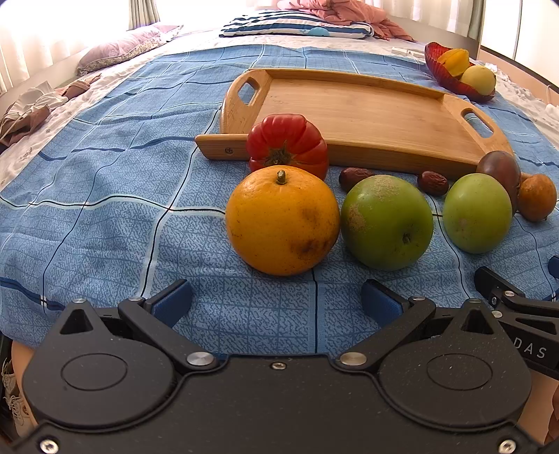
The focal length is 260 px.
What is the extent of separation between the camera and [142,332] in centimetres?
6.9

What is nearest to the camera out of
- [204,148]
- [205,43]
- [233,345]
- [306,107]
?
[233,345]

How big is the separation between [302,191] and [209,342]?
0.095 meters

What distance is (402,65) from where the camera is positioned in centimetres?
54.9

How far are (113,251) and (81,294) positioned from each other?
4.2cm

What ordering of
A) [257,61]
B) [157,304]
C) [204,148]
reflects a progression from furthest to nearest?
[257,61] → [204,148] → [157,304]

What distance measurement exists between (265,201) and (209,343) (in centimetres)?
8.2

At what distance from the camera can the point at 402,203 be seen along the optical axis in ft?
0.427

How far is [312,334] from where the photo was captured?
0.128 meters

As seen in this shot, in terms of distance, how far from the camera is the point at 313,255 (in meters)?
0.133

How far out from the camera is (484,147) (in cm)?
25.4

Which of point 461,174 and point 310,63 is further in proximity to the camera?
point 310,63

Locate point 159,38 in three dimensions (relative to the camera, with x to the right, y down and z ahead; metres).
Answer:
(-0.669, -1.021, 1.082)

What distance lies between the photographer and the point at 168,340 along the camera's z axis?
66 mm

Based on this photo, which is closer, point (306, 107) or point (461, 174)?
point (461, 174)

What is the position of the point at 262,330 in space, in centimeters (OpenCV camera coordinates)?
(-0.9, 5.9, 13.0)

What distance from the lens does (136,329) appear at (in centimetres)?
7.2

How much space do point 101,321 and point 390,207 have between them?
0.462 feet

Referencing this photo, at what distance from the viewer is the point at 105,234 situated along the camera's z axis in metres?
0.171

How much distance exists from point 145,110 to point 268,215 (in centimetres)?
34.5

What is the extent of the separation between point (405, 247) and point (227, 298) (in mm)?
105

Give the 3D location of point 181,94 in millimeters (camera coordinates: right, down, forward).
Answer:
(-157, -205, 369)

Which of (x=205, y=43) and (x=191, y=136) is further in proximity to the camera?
(x=205, y=43)
